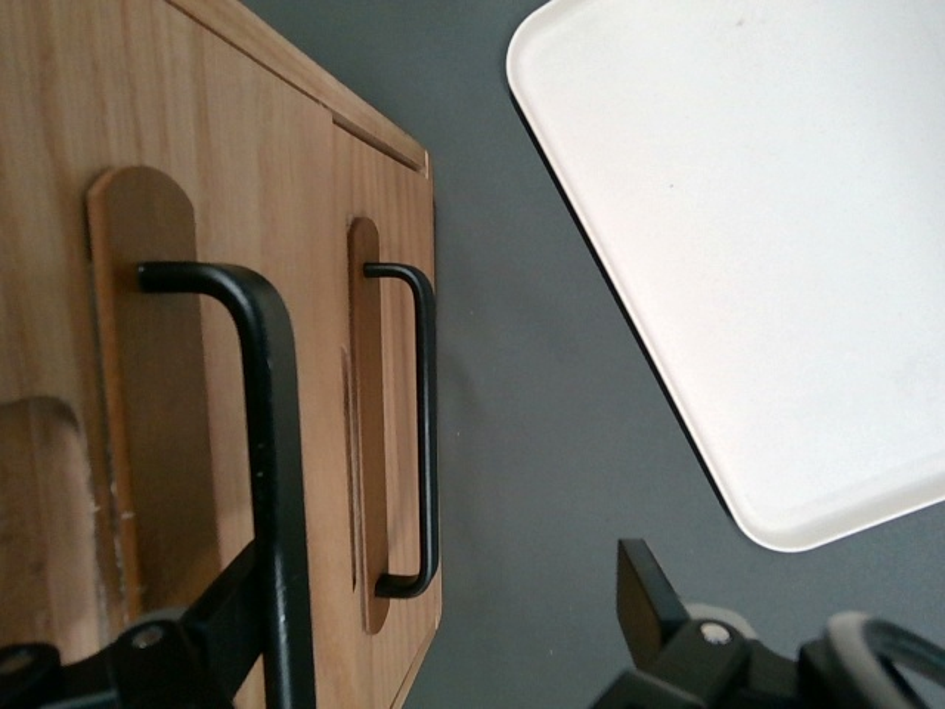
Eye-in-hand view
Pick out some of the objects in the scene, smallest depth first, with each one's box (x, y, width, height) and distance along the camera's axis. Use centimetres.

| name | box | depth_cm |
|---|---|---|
| wooden cabinet | [0, 0, 440, 708] | 11.8 |
| white tray | [508, 0, 437, 551] | 35.0 |

